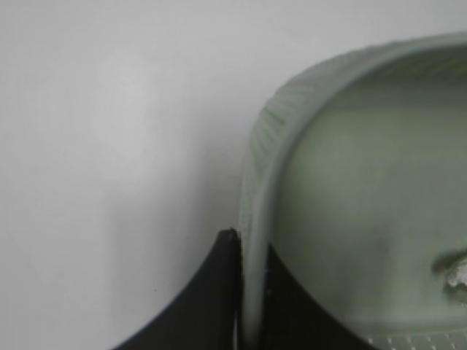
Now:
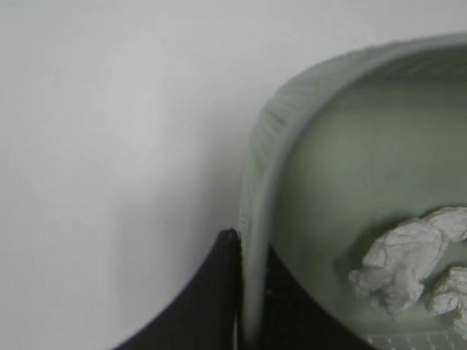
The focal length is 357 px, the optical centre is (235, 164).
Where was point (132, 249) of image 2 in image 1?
[87, 246]
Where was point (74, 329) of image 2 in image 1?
[33, 329]
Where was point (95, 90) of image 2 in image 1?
[39, 87]
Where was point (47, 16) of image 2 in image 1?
out of view
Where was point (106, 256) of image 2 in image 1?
[60, 254]
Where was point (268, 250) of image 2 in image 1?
on the gripper
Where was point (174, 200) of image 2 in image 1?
[127, 194]
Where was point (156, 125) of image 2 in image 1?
[104, 120]
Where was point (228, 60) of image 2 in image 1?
[173, 52]
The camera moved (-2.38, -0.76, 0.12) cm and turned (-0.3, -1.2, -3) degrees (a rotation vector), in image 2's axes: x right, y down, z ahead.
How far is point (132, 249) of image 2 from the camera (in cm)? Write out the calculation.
In image 1: (87, 246)
Lens distortion: small
With the camera's turn undone = (87, 246) rotated by (0.3, 1.2, 3) degrees = (92, 236)
Shift in x = 92 - 132 = -40 px
Pixels from centre = 92 - 235 = -143 px
Depth = (focal length × move right - pixels from centre × move ahead) / shift = (357 × (-2.38) - (-143) × 0.12) / (-40) = (-849.66 - (-17.16)) / (-40) = -832.5 / (-40) = 20.8 cm
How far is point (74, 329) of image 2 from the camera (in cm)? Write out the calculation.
In image 1: (33, 329)
Lens distortion: small
With the camera's turn undone = (33, 329) rotated by (0.3, 1.2, 3) degrees = (35, 314)
Shift in x = 35 - 74 = -39 px
Pixels from centre = 35 - 235 = -200 px
Depth = (focal length × move right - pixels from centre × move ahead) / shift = (357 × (-2.38) - (-200) × 0.12) / (-39) = (-849.66 - (-24)) / (-39) = -825.66 / (-39) = 21.2 cm
